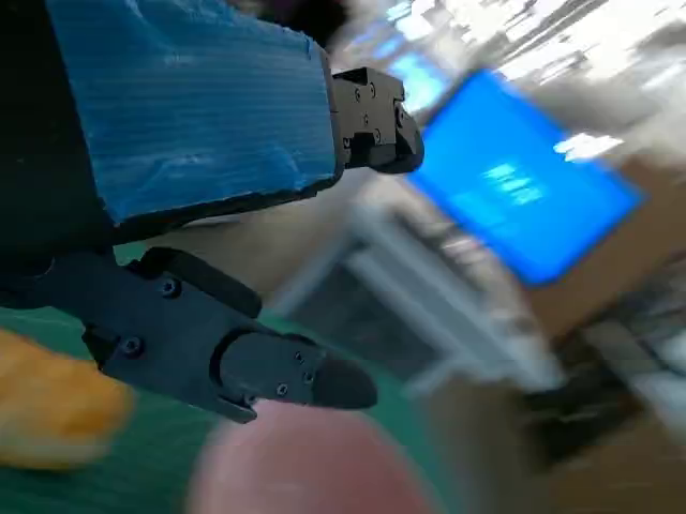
How far does the camera sit from the point at (184, 416)? Use millimeters.
Answer:
approx. 326 millimetres
The point at (71, 343) is how far from the point at (176, 427)? Use millimeters.
Answer:
approx. 99 millimetres
From the camera, how far is the point at (44, 315)? Use millimeters.
Answer:
approx. 307 millimetres
Based on this photo, what's the distance between the point at (149, 435) and the point at (38, 467)? Use millimeters.
Answer:
approx. 70 millimetres
Along the viewing direction, how far away is the point at (38, 467)? Use millimeters.
Answer:
approx. 234 millimetres
Estimate depth: the point at (71, 343). Use millimeters.
Answer:
approx. 306 millimetres
How far is the point at (176, 427) from me, looking through this camera? Use millimeters.
Answer:
approx. 313 millimetres
Estimate how far from the lens the point at (149, 435) is. Use millimeters.
Answer:
approx. 295 millimetres
